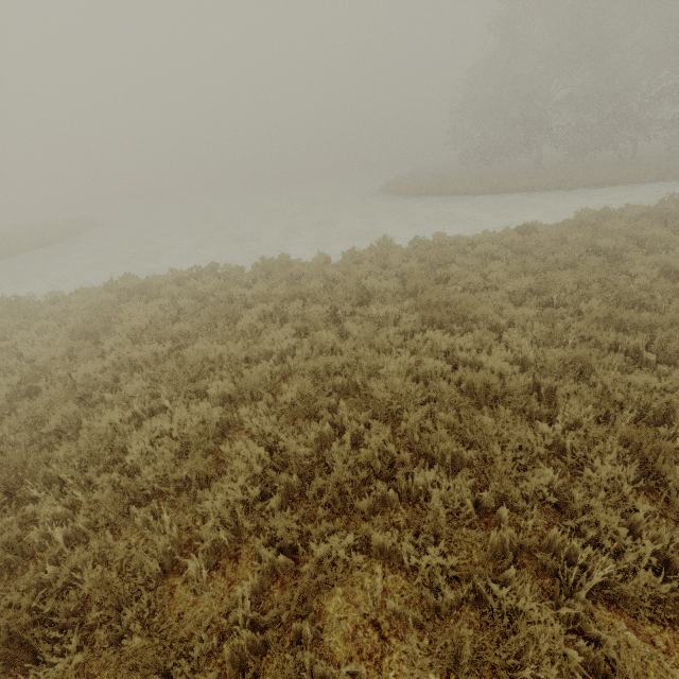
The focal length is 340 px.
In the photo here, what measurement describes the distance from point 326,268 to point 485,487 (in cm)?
751

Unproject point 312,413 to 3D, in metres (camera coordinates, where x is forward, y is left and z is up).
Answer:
(5.05, 0.40, -1.10)

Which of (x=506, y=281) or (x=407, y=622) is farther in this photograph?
(x=506, y=281)

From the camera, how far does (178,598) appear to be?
10.3 feet

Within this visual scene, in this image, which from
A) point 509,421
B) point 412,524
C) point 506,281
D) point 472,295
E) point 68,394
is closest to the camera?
point 412,524

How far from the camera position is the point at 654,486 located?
3350 millimetres

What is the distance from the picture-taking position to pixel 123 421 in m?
5.34

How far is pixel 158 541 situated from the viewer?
321 centimetres

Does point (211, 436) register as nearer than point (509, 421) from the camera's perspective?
No

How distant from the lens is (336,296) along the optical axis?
8.27 m

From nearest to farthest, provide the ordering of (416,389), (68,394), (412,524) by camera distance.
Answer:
(412,524)
(416,389)
(68,394)

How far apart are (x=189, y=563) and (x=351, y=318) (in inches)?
216

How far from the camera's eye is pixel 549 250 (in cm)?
988

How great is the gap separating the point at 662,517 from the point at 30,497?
7.01 meters

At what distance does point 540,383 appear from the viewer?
508cm

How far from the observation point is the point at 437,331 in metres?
5.85

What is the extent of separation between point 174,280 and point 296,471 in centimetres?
943

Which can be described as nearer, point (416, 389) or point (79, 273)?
point (416, 389)

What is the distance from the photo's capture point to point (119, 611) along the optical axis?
3.01 metres

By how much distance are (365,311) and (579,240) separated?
721cm
